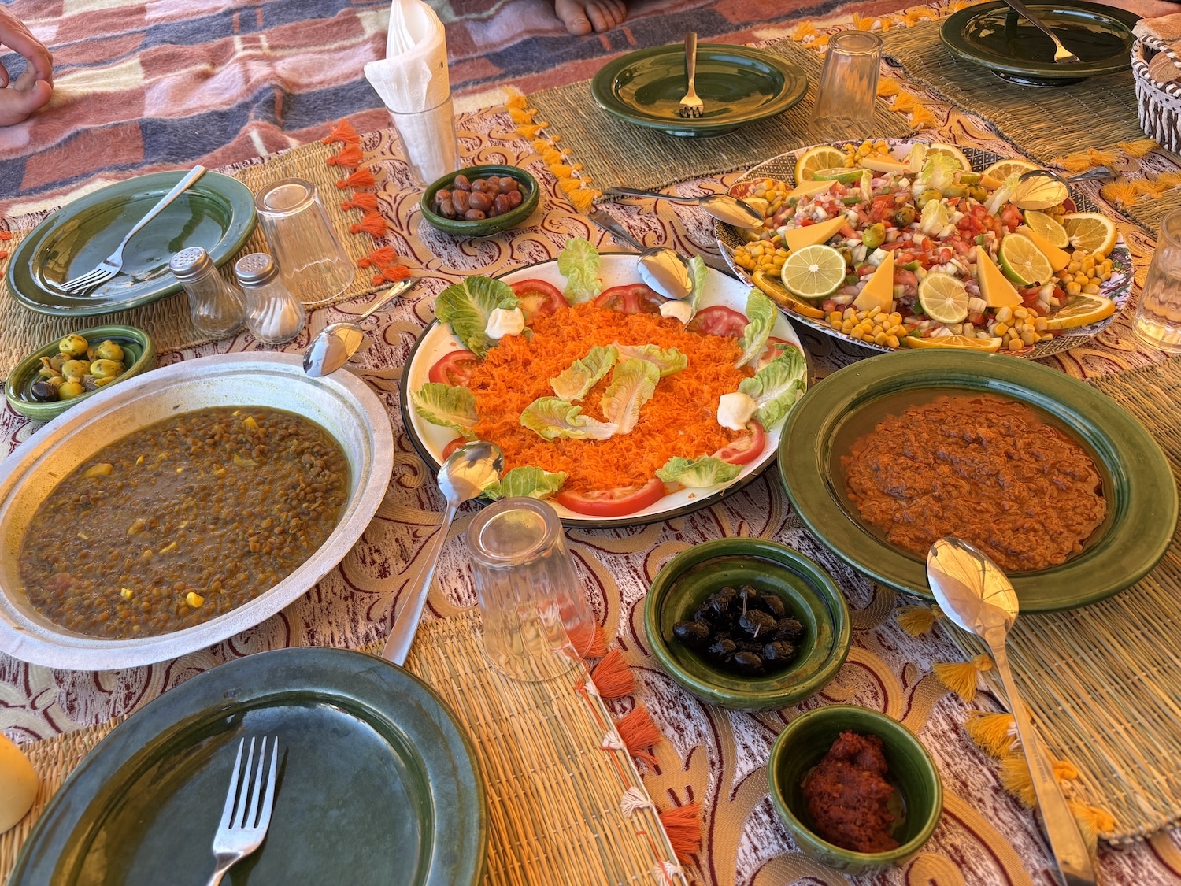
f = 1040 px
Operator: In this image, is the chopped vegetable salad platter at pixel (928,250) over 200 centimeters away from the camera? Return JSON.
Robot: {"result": false}
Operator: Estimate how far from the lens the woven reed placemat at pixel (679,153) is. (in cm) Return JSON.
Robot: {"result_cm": 103}
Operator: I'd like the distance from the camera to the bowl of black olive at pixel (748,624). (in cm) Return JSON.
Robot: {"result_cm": 57}
